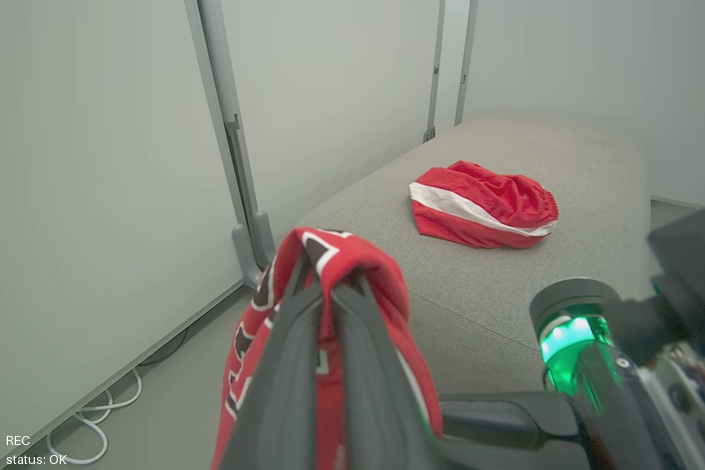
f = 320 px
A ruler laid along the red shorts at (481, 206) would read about twenty-three centimetres.
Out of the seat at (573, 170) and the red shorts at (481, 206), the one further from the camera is the seat.
